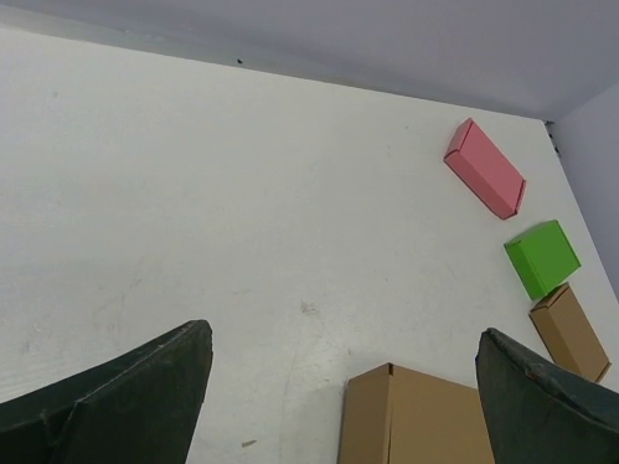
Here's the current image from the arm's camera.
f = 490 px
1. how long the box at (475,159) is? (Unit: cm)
13.4 centimeters
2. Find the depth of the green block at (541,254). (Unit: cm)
68.2 centimeters
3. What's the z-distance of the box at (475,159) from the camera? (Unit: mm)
660 millimeters
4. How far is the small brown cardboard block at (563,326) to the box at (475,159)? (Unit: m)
0.254 meters
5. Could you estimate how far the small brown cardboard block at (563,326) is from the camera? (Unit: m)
0.648 meters
